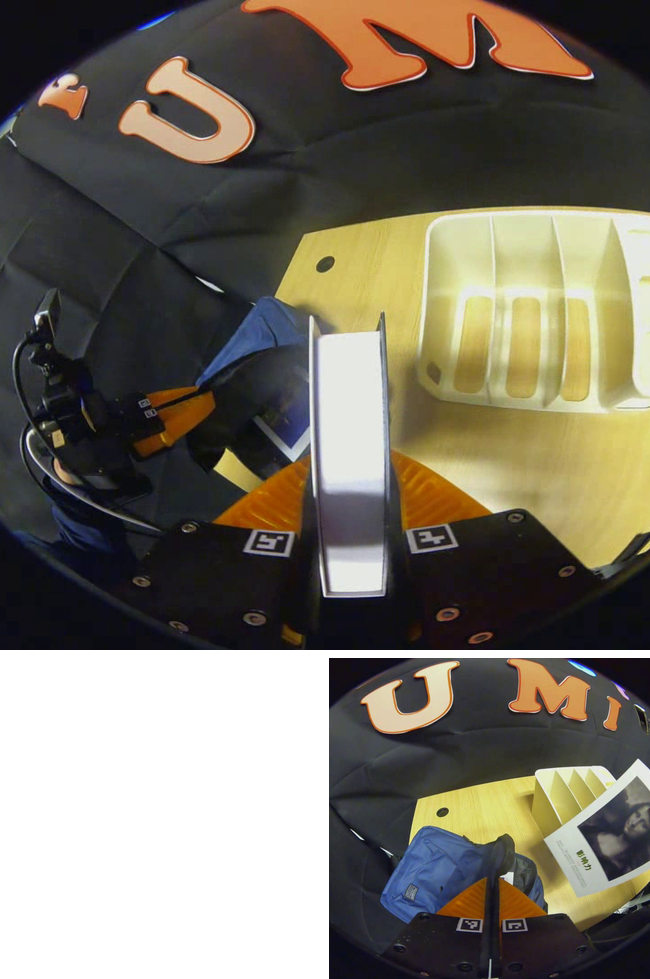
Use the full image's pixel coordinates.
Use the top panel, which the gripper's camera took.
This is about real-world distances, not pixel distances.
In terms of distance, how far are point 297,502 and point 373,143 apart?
529 mm

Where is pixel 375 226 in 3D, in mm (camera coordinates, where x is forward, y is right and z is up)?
(703, 127, 291)

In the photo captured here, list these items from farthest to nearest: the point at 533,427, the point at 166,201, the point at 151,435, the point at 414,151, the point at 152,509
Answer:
the point at 152,509 > the point at 166,201 > the point at 414,151 > the point at 533,427 > the point at 151,435

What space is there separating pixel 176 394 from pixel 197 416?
3.8 centimetres

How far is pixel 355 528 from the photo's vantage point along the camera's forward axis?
96mm

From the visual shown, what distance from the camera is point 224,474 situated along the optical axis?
2.091ft

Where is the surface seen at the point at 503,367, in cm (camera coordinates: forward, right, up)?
(38.0, 27.2, -7.4)

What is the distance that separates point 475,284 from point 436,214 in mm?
259

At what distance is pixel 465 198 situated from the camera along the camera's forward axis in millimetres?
497

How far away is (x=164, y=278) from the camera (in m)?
0.855

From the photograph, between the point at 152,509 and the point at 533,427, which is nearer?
the point at 533,427

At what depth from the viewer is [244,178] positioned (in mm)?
564

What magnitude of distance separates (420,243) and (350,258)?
0.181 metres

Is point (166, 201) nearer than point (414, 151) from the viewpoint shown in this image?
No

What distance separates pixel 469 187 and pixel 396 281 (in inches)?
10.72

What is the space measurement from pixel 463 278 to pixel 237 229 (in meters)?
0.633

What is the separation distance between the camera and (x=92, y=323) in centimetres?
72.5

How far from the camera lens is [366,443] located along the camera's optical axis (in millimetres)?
112

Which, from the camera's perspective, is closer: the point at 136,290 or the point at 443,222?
the point at 443,222

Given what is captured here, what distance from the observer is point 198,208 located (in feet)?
2.196

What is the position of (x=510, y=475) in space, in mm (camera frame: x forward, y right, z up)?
(301, 264, -246)

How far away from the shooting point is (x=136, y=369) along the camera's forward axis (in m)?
0.878

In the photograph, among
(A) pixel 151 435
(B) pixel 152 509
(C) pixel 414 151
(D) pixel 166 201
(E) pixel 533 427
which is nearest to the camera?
(A) pixel 151 435
